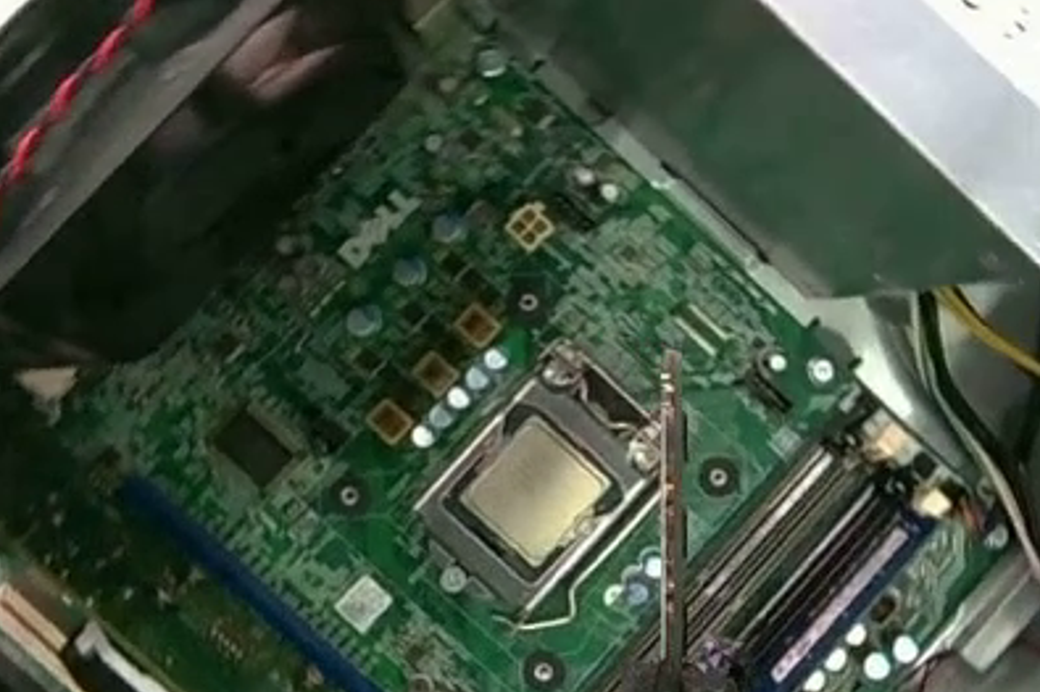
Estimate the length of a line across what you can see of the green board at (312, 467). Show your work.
Real size ≈ 18.0 cm
Endpoints: (140, 659), (605, 142)
Apparent size = √((605 − 140)² + (659 − 142)²) = 695 px
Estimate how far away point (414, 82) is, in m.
0.30
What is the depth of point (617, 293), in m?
0.31
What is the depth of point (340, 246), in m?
0.30
